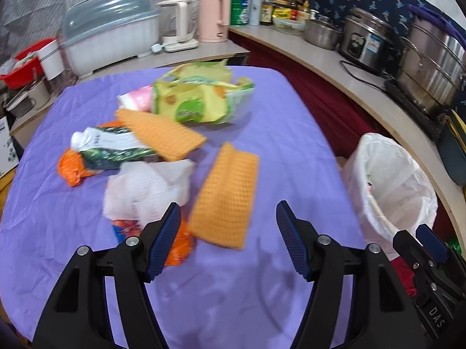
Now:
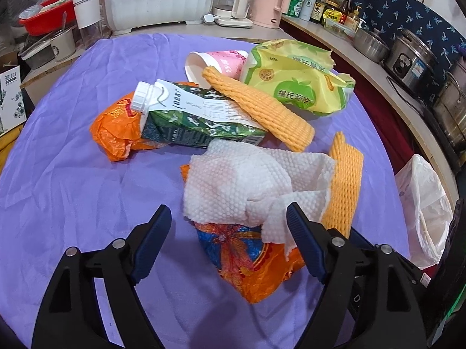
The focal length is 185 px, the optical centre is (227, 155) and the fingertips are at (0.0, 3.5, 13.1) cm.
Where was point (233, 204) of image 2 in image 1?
[125, 205]
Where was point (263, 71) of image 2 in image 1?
[167, 98]
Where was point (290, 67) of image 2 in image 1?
[185, 89]
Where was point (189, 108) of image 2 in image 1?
[105, 144]
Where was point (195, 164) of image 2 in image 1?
[109, 182]
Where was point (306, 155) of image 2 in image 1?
[176, 163]
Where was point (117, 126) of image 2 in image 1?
[70, 163]
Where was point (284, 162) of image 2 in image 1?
[162, 171]
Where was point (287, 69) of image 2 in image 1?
[184, 91]
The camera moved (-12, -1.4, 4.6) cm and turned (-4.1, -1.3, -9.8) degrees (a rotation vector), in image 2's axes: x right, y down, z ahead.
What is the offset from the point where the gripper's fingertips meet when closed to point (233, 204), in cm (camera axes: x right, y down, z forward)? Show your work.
In image 1: (125, 205)
Lens distortion: too large to triangulate
Depth ≈ 13.7 cm
Right of the camera = (x - centre x) × depth / focal length = (233 - 227) × 13.7 / 185 = 0.4 cm
Down from the camera = (y - centre y) × depth / focal length = (204 - 155) × 13.7 / 185 = 3.6 cm
From the fingertips = (right, down, depth) - fingertips = (0.4, 3.6, 13.7) - (0.0, 3.5, 13.1) = (0.4, 0.1, 0.6) cm
Between the fingers? maybe
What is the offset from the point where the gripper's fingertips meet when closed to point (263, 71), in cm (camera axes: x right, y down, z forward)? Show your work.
In image 1: (167, 98)
Lens distortion: too large to triangulate
Depth ≈ 22.3 cm
Right of the camera ≈ 4.8 cm
Down from the camera ≈ -11.1 cm
From the fingertips = (right, down, depth) - fingertips = (4.8, -11.1, 22.3) - (0.0, 3.5, 13.1) = (4.8, -14.6, 9.2) cm
Between the fingers? no
